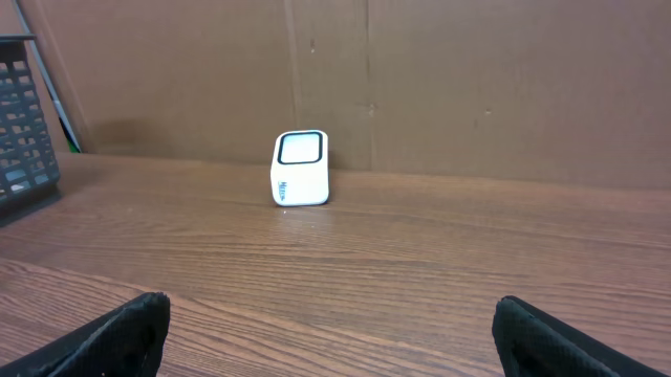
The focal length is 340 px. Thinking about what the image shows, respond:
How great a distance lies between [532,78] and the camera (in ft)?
1.650

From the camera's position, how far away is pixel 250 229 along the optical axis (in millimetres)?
489

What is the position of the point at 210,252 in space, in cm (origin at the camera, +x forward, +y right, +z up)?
(44.4, -16.0, -8.6)

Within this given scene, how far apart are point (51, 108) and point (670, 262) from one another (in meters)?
1.266

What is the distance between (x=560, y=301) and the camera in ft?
1.074

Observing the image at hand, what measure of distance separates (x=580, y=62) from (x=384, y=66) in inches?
11.02

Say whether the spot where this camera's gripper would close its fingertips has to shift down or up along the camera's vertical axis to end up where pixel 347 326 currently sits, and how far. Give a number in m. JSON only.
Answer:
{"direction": "down", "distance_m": 0.096}

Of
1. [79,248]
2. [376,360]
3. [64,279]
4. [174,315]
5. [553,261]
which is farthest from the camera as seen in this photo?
[79,248]

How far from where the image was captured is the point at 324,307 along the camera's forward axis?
1.127 ft

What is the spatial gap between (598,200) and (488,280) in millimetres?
272

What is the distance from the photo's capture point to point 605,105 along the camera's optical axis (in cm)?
48.7

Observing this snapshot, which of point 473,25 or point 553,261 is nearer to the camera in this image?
point 553,261

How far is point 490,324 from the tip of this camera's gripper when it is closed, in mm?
274

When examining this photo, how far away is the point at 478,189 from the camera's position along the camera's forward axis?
55.2 cm

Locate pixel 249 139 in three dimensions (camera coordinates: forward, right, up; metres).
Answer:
(0.722, -0.177, 0.101)

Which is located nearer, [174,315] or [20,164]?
[174,315]

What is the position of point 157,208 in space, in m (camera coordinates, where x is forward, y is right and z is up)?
(0.570, -0.294, -0.036)

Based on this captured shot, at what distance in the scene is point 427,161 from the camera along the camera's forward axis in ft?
2.011

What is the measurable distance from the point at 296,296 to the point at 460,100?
1.325ft

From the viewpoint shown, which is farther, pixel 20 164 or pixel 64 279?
pixel 20 164

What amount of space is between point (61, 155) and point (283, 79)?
689 mm

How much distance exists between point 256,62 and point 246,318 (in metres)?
0.479

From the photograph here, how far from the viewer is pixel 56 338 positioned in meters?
0.330

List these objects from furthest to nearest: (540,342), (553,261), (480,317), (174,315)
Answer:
(553,261) > (174,315) > (480,317) > (540,342)

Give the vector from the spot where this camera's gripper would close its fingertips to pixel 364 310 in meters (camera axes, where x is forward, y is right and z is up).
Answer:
(0.241, 0.032, -0.087)

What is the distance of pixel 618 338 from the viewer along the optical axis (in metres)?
0.286

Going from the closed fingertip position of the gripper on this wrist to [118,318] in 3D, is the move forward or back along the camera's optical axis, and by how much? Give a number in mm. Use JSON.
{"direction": "back", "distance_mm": 20}
